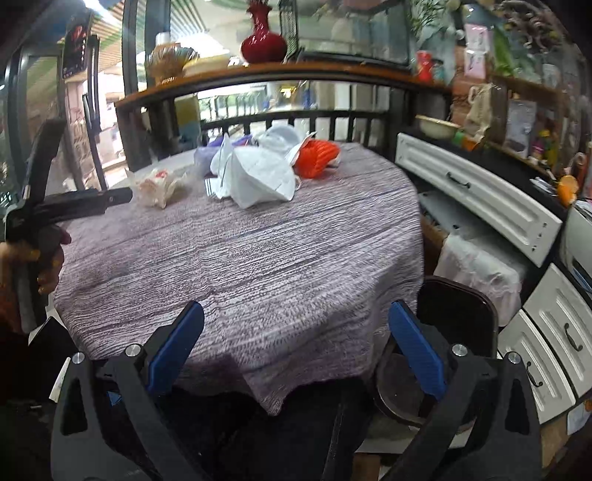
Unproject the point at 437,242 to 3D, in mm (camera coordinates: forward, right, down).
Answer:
(789, 560, 10)

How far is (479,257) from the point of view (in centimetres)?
55.2

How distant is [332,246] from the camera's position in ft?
0.780

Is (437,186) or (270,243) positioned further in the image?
(437,186)

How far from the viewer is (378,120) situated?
143.1 centimetres

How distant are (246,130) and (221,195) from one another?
114.2 centimetres

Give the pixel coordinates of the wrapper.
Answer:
(159, 185)

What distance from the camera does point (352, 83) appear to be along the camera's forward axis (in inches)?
39.38

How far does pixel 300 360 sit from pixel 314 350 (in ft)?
0.050

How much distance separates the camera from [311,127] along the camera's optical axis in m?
1.369

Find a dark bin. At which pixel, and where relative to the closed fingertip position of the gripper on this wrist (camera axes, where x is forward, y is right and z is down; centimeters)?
(459,315), offset (25.9, 35.5, 13.0)

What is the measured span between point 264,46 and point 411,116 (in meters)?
1.013

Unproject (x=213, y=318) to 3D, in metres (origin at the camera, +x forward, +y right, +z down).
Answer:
(0.166, -0.067, 0.063)

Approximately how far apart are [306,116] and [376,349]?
1.399m

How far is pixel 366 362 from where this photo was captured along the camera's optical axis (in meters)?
0.215

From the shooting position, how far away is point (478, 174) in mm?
519

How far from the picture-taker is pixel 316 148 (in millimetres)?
359

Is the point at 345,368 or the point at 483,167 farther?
the point at 483,167

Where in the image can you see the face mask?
[259,174]

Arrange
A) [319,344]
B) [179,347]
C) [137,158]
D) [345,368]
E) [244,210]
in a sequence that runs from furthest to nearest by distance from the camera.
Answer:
[137,158] → [244,210] → [345,368] → [319,344] → [179,347]
